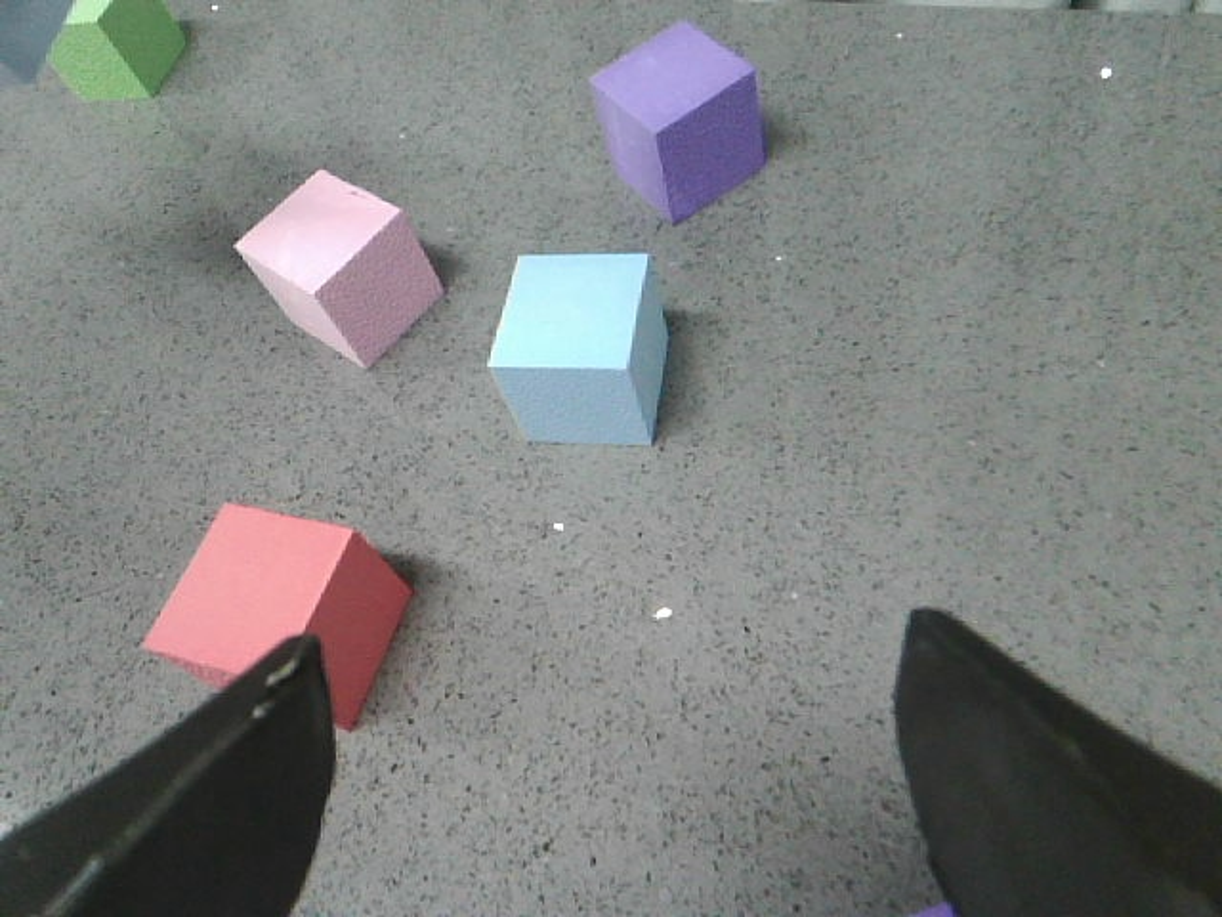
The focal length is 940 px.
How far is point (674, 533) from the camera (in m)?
0.394
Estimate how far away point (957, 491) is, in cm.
37.9
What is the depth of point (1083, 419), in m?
0.385
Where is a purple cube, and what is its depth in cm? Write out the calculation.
Position in the image: (676, 104)
Endpoints: (614, 162), (755, 73)
Size in pixels = sqrt((755 - 614)^2 + (162 - 73)^2) = 167 px
True size ≈ 8.5 cm
Distance = focal length * true size / size in pixels = 940 * 8.5 / 167 = 47.8 cm
